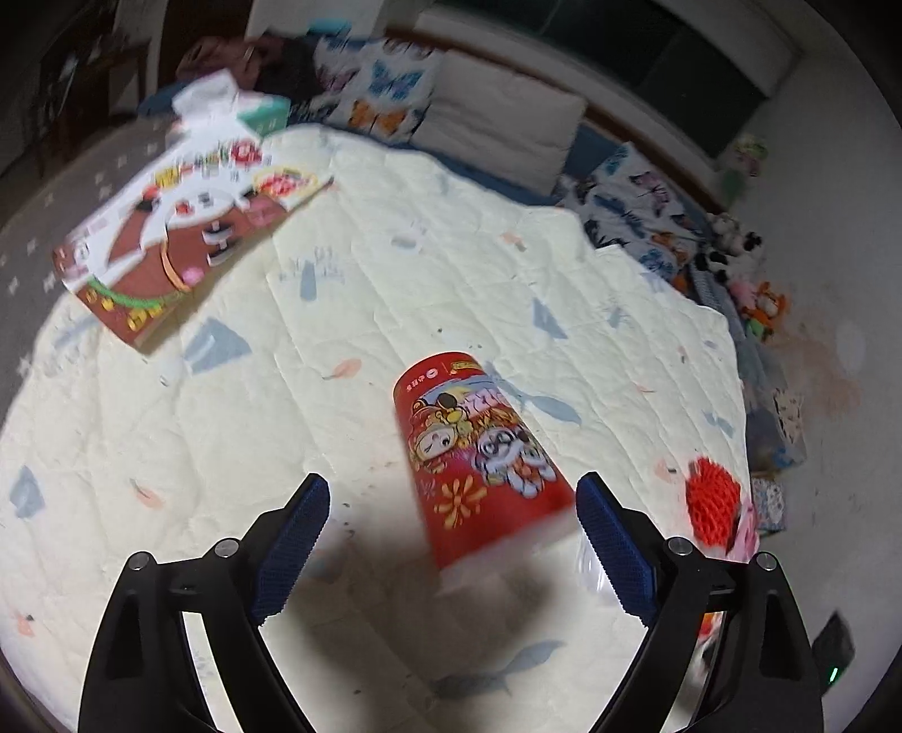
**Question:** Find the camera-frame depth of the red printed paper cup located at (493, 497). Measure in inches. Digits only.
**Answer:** 5.3

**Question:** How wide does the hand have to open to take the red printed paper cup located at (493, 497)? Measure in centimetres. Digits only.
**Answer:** 6.2

